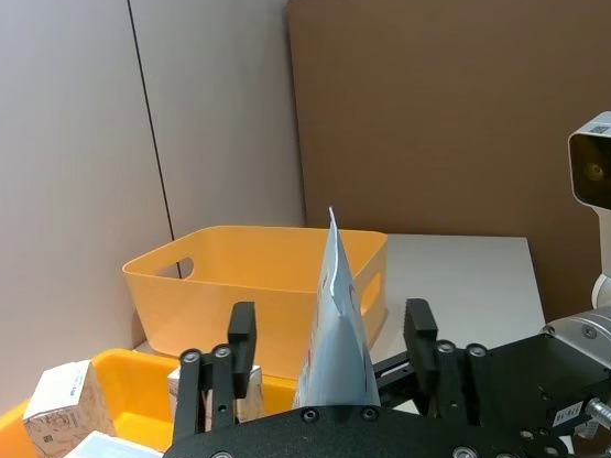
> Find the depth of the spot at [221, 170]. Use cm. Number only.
75.2
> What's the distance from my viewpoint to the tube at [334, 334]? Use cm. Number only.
14.9
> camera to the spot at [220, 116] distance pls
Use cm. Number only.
74.2
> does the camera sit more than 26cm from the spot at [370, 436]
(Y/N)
N
